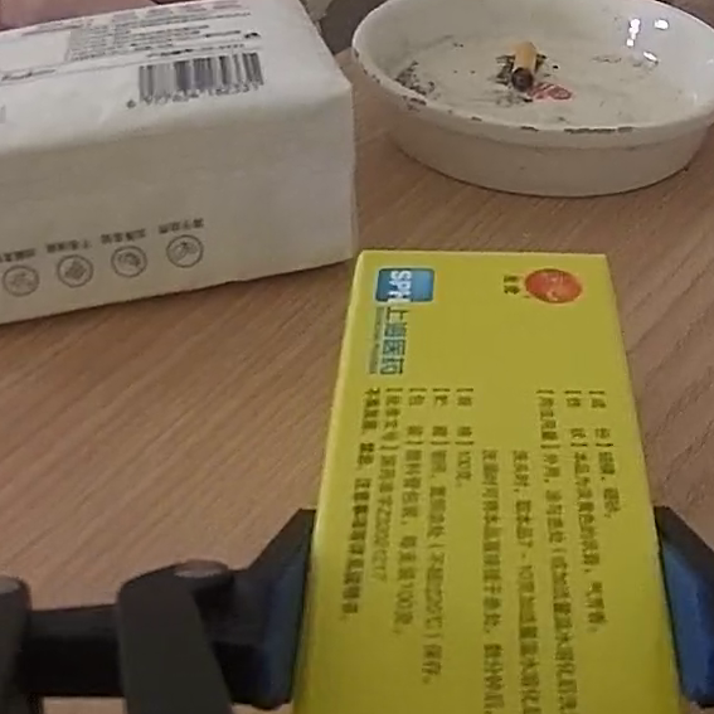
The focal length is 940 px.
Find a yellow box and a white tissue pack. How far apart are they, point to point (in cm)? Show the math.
Yellow box: at (487, 636), depth ~ 10.3 cm
White tissue pack: at (102, 159), depth ~ 20.6 cm
Difference in the image plane ~ 11.5 cm
Depth difference = 20.6 - 10.3 = 10.3 cm
Straight-line distance = sqrt(difference in the image plane**2 + depth difference**2) = sqrt(11.5**2 + 10.3**2) = 15.4 cm
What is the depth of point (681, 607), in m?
0.10
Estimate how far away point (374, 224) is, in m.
0.27
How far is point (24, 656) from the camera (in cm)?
7.7
